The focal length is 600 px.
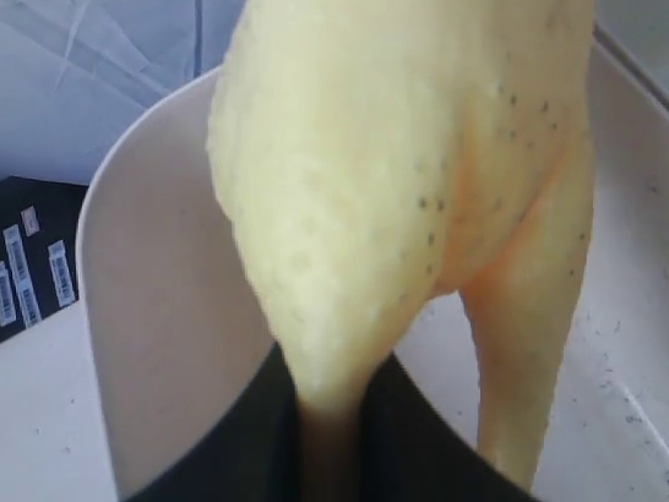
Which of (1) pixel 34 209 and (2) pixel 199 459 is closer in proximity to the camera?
(2) pixel 199 459

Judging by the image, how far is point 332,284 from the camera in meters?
0.092

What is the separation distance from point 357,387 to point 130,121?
0.443 m

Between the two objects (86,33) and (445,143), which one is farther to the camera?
(86,33)

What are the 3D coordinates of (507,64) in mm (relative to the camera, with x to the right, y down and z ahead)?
(29, -31, 100)

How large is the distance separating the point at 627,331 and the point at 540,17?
0.616 feet

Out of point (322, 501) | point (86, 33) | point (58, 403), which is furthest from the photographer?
point (86, 33)

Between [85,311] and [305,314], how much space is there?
0.120 meters

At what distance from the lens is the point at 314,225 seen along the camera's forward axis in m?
0.092

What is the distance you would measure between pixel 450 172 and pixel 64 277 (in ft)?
2.005

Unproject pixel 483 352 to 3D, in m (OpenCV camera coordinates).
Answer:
(0.034, 0.023, 0.141)

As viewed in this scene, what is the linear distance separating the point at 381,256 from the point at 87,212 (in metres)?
0.145

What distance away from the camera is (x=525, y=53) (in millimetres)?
102

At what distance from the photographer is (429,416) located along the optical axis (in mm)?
88

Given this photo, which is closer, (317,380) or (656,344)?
(317,380)

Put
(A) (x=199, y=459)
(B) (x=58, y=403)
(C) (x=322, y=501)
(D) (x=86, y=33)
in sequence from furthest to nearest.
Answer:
(D) (x=86, y=33)
(B) (x=58, y=403)
(C) (x=322, y=501)
(A) (x=199, y=459)

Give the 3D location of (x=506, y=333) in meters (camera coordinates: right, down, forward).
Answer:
(0.038, 0.018, 0.136)

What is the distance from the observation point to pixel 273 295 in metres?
0.096

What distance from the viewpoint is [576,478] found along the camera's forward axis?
26.6cm

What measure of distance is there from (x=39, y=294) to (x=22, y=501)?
341mm

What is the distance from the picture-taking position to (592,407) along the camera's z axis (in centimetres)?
27.3

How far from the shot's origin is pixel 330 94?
92mm

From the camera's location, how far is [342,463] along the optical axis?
0.329 feet
